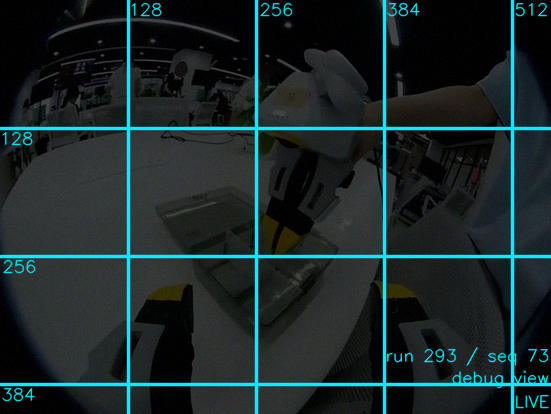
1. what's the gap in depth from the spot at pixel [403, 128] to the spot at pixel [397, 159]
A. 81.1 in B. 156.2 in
B
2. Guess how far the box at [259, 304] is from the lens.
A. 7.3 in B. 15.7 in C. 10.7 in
A
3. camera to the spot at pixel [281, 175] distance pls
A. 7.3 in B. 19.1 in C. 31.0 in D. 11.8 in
A
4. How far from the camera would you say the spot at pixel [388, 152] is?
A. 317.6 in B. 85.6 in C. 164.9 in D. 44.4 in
C
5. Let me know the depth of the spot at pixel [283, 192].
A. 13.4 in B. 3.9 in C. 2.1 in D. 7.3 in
D
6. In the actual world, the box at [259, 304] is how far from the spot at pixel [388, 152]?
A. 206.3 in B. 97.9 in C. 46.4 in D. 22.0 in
A
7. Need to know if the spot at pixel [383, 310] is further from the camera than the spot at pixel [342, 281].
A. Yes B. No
B
